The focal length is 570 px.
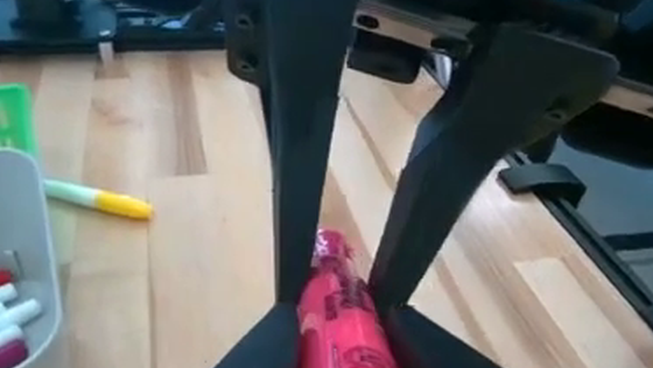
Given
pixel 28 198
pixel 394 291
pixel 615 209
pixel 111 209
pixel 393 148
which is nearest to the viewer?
pixel 394 291

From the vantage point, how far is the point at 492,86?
13.3cm

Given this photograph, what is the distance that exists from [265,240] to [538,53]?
0.816 feet

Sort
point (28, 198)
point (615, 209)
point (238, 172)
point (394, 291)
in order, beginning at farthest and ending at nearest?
1. point (615, 209)
2. point (238, 172)
3. point (28, 198)
4. point (394, 291)

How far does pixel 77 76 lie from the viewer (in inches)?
20.10

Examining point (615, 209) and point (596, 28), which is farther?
point (615, 209)

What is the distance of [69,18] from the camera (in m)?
0.542

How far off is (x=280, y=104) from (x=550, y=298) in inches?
10.53

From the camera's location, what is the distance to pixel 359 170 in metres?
0.431

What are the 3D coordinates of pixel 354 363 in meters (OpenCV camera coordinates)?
(0.004, 0.027, 0.083)

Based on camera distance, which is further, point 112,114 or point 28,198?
point 112,114

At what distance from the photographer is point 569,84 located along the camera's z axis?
0.132 m

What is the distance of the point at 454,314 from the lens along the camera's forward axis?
0.321 m

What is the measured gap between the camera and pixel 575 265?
367mm

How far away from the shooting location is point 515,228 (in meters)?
0.392

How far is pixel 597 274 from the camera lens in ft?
1.186

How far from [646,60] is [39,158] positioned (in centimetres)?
38.4

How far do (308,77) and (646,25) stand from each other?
0.270ft

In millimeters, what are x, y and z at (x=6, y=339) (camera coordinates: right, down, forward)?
(-153, 74, 256)

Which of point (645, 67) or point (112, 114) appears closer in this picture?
point (645, 67)

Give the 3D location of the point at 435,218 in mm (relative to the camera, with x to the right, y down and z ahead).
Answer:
(26, 8, 137)

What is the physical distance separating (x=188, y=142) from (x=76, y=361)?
21.0cm

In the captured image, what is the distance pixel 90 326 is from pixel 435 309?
189 millimetres
